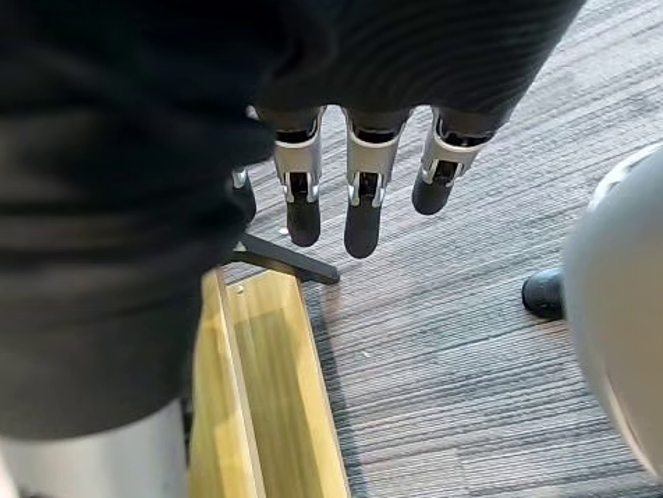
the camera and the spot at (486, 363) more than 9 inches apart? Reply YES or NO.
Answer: YES
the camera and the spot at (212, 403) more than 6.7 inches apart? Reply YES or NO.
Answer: YES
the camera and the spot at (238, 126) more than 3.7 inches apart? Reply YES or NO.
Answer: NO
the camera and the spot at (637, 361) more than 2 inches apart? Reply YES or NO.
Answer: YES
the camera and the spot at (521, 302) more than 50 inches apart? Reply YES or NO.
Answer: NO
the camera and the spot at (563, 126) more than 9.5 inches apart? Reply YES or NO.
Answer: YES
